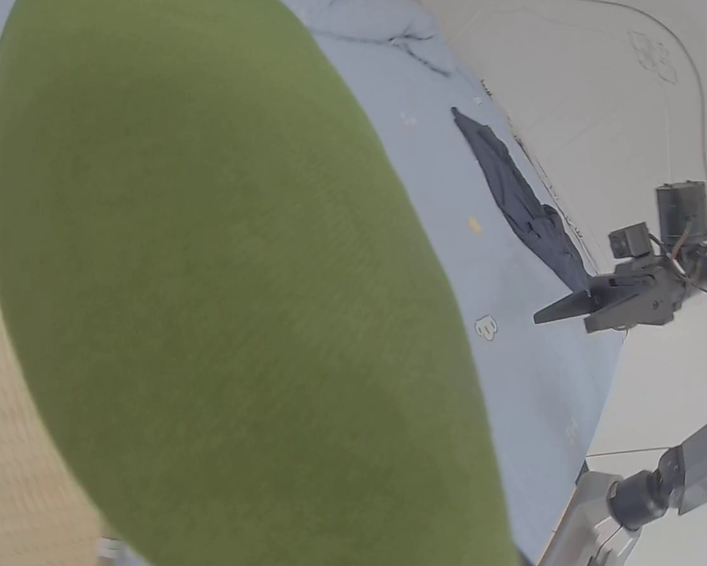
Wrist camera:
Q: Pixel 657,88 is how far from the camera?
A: roughly 64.9 centimeters
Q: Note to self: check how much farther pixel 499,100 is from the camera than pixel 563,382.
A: roughly 55.9 centimeters
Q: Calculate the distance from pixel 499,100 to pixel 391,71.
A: roughly 67.0 centimeters
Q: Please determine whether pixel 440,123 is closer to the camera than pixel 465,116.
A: yes
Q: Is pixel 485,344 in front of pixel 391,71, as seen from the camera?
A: yes
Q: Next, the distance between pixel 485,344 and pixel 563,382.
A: roughly 22.6 centimeters
